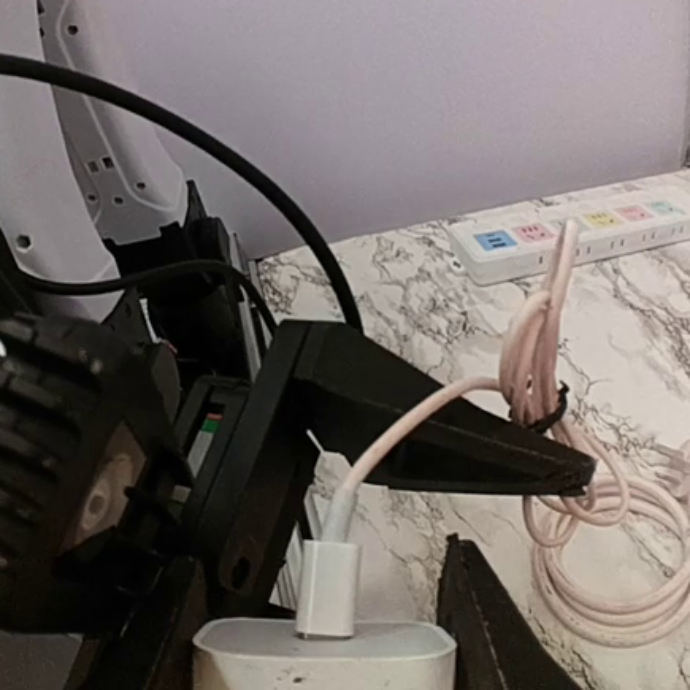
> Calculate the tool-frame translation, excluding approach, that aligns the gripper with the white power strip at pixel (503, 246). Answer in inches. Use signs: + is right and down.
(+7.3, +2.9)
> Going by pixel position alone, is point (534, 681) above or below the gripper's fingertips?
below
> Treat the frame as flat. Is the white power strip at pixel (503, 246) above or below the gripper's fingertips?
above
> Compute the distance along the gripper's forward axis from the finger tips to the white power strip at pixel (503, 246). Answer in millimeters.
394
